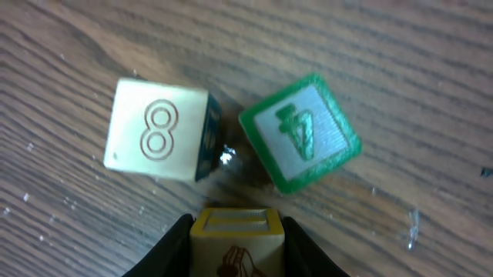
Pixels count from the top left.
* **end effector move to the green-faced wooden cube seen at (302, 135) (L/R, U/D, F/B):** 18 mm right / 39 mm up / 1 mm back.
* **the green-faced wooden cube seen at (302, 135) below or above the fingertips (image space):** Above.
